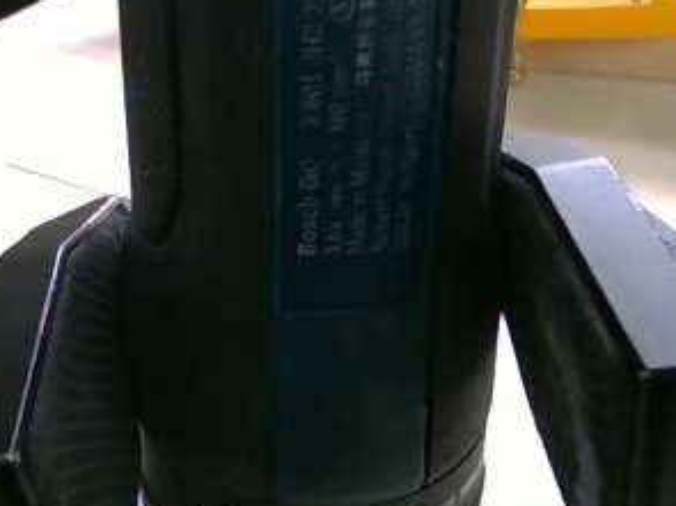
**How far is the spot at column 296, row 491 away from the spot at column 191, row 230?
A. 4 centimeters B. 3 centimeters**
B.

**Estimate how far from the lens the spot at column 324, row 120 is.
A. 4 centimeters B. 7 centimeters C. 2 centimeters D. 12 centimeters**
B.

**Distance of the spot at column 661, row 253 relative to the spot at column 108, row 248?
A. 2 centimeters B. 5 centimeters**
B.

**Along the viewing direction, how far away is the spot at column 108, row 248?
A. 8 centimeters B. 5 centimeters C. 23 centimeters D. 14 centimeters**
A.

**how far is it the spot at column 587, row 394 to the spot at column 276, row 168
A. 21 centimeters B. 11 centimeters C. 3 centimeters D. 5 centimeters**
C.

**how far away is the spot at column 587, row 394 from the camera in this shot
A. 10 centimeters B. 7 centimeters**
B.

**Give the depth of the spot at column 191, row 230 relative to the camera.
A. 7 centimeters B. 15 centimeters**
A.

